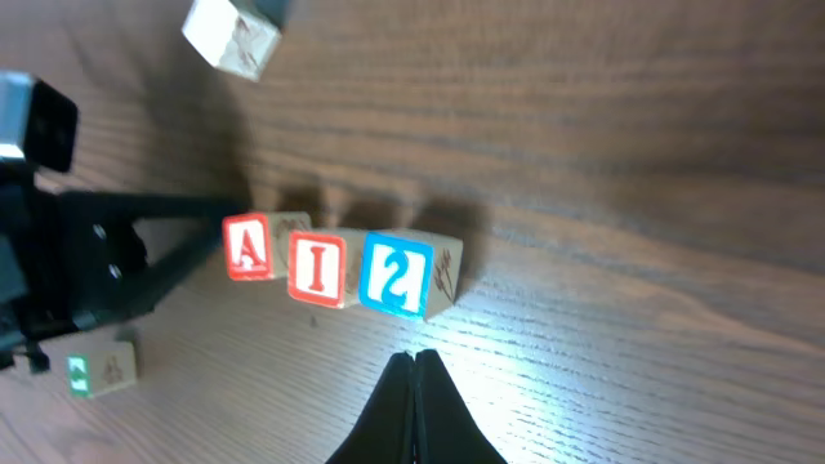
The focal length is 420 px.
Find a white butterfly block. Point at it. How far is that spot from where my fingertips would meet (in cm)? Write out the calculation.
Where the fingertips would meet: at (407, 383), depth ~ 9.5 cm
White butterfly block: at (410, 266), depth ~ 15.6 cm
Ahead = object depth - fingertip depth = 15.6 - 9.5 = 6.1 cm
Right of the fingertips ~ 0.1 cm
Down from the fingertips ~ -2.2 cm
Total distance = sqrt(ahead**2 + right**2 + down**2) = sqrt(6.1**2 + 0.1**2 + (-2.2)**2) = 6.5 cm
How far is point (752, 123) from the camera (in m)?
0.13
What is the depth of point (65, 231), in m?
0.20
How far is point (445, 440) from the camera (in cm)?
6.1
